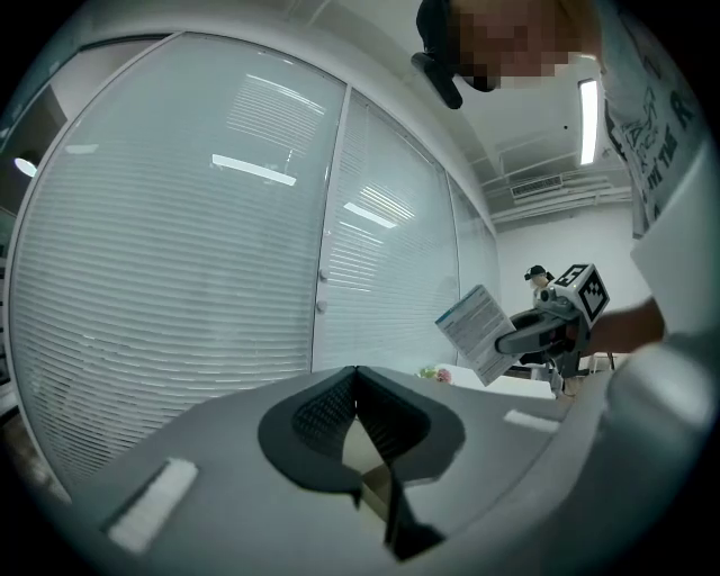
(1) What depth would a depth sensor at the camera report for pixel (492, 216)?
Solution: 265.9cm
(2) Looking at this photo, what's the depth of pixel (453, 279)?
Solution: 113.6cm
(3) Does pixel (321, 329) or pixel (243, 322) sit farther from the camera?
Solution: pixel (321, 329)
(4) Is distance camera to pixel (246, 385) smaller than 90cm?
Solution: yes
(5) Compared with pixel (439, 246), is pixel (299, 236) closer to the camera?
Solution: yes
